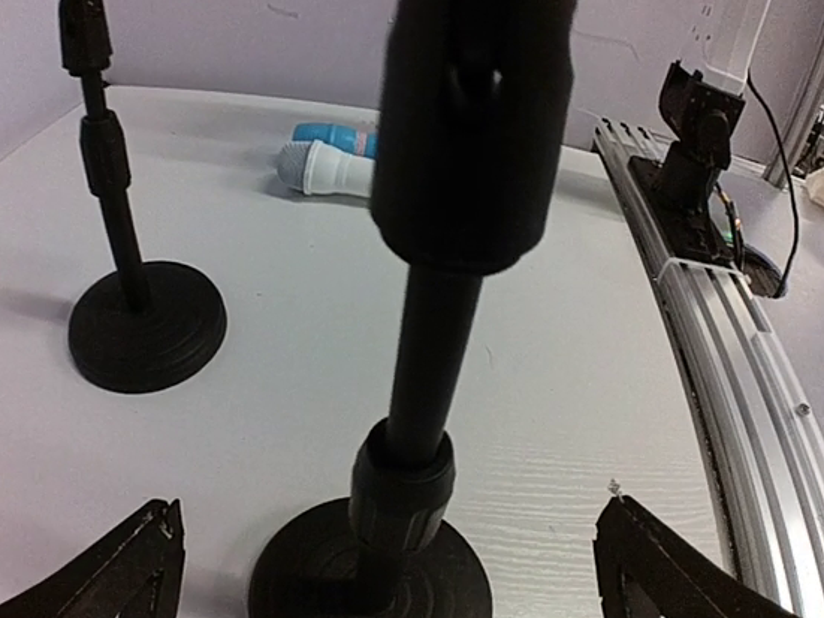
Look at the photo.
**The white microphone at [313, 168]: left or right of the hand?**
left

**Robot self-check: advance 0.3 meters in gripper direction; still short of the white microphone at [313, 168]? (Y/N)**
Y

